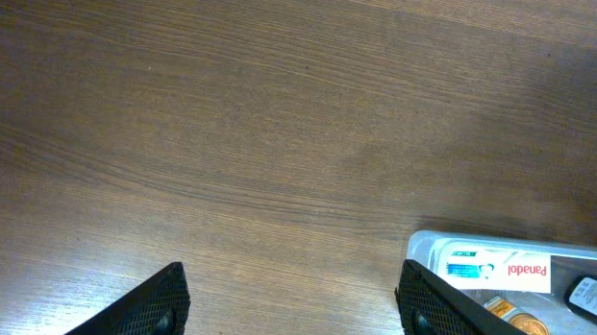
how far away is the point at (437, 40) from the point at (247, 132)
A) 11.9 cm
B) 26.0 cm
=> B)
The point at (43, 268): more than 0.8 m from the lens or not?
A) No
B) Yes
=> A)
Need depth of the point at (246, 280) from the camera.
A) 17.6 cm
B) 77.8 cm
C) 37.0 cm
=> C)
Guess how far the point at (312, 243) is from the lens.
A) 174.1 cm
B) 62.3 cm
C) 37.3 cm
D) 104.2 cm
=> C)
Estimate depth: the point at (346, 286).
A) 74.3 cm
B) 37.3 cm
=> B)
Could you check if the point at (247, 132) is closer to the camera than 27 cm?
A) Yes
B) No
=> B)
